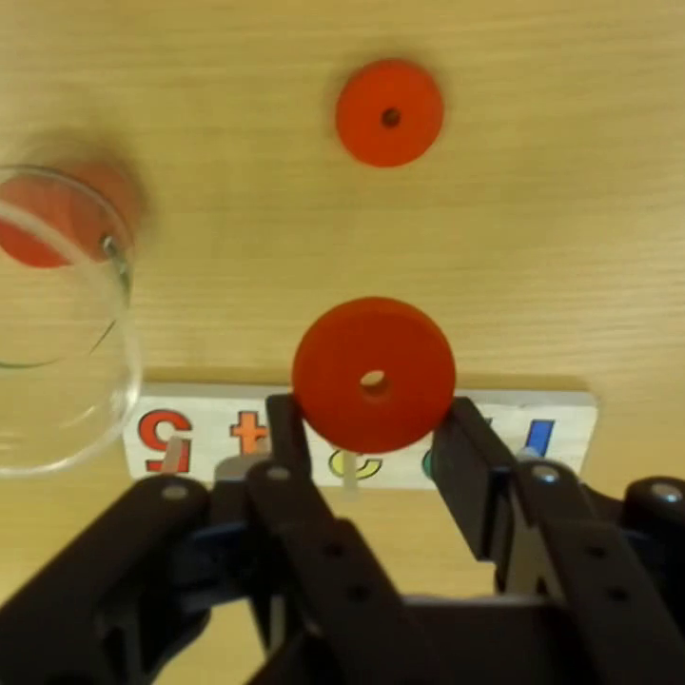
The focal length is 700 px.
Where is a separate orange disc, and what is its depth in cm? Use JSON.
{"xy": [375, 372], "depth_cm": 15.9}
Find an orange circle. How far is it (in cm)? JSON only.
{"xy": [391, 106], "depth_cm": 24.2}
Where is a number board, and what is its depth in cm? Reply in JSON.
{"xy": [205, 412], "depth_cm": 32.9}
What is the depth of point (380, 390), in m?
0.158
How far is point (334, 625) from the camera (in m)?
0.082
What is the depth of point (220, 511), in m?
0.123
